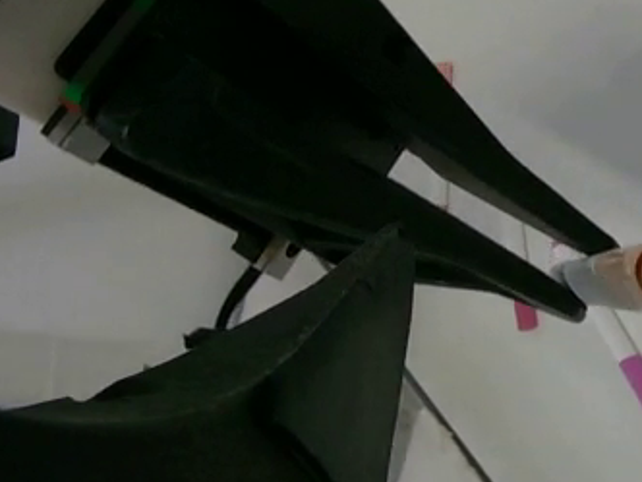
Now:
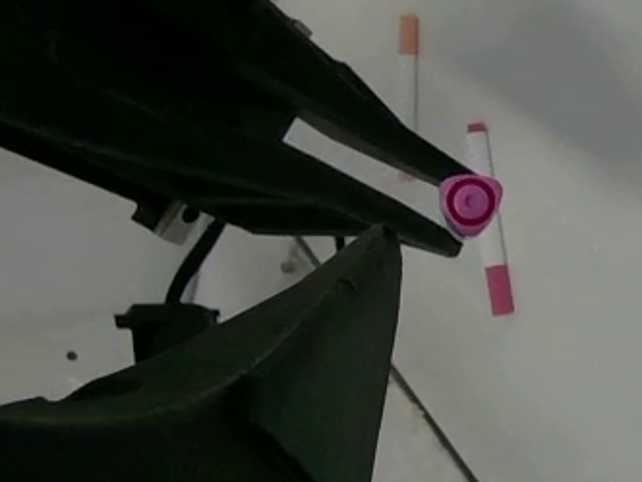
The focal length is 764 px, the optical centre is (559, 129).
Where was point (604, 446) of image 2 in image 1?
[621, 444]
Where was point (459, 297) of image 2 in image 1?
[487, 316]
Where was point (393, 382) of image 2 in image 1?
[424, 405]
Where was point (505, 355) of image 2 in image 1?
[530, 367]
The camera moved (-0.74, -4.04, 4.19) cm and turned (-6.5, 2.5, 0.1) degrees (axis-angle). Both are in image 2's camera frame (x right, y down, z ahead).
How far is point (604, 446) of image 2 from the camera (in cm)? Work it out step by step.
Same point in image 1: (621, 444)
Lens distortion: small
Without the rotation = (621, 444) rotated by (6.5, -2.5, -0.1) degrees = (586, 346)
Disparity in y = 346 − 446 = -100 px
Pixels from centre = 346 − 129 = 217 px
Depth = (focal length × move down − pixels from centre × move ahead) ÷ disparity = (764 × (-4.04) − 217 × 4.19) ÷ (-100) = (-3086.56 − 909.23) ÷ (-100) = -3995.79 ÷ (-100) = 40.0 cm
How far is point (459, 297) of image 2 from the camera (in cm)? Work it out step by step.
Same point in image 1: (487, 316)
Lens distortion: small
Without the rotation = (487, 316) rotated by (6.5, -2.5, -0.1) degrees = (455, 227)
Disparity in y = 227 − 297 = -70 px
Pixels from centre = 227 − 129 = 98 px
Depth = (focal length × move down − pixels from centre × move ahead) ÷ disparity = (764 × (-4.04) − 98 × 4.19) ÷ (-70) = (-3086.56 − 410.62) ÷ (-70) = -3497.18 ÷ (-70) = 50.0 cm
